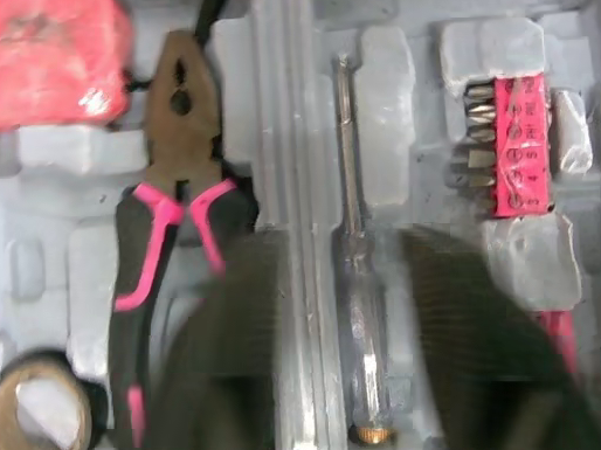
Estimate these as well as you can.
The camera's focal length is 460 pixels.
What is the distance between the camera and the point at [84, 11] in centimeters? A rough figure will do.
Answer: That's 16 centimeters.
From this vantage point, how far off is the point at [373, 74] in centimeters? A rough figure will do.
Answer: Maybe 16 centimeters.
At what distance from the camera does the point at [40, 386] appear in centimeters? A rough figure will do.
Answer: Approximately 16 centimeters.
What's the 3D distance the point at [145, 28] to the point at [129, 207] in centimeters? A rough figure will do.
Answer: Around 7 centimeters, point to point.
